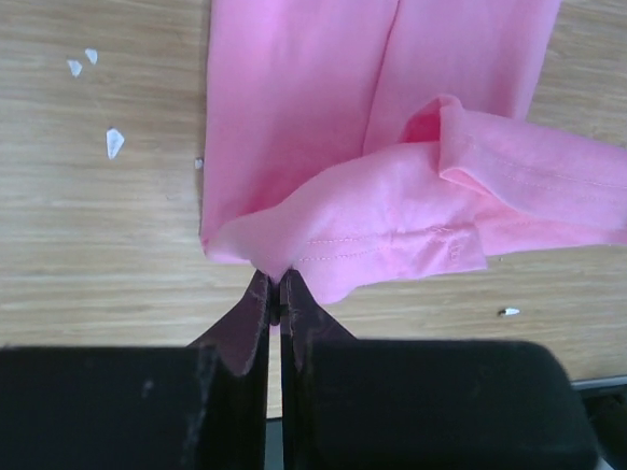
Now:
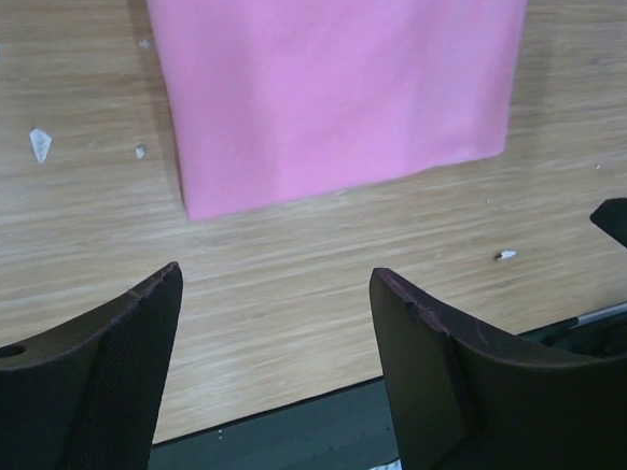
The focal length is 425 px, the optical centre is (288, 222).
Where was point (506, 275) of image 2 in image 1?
[507, 331]
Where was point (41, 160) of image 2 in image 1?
[111, 157]
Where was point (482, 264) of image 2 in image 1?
[485, 316]
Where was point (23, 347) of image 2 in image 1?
on the gripper
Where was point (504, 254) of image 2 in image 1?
[508, 310]
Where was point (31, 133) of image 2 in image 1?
[108, 132]
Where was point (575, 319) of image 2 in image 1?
[568, 384]
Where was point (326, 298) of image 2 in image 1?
hidden
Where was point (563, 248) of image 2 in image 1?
[565, 315]
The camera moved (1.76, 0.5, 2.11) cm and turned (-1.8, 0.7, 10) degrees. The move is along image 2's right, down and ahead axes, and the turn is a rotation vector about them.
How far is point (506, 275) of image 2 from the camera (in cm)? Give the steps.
In image 1: (507, 331)
Lens distortion: small
Corrected for the turn = (507, 331) rotated by (1.8, -0.7, -10) degrees = (513, 278)
Shift in x = 513 - 506 = 7 px, too small to triangulate
Depth by eye ≈ 36.4 cm
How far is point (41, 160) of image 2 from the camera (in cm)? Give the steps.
In image 1: (111, 157)
Lens distortion: small
Corrected for the turn = (111, 157) rotated by (1.8, -0.7, -10) degrees = (94, 176)
Shift in x = 94 - 41 = 53 px
Pixels from centre = 94 - 288 = -194 px
Depth = (focal length * move right - pixels from centre * move ahead) / shift = (425 * 1.76 - (-194) * 2.11) / 53 = (748 - (-409.34)) / 53 = 1157.34 / 53 = 21.8 cm
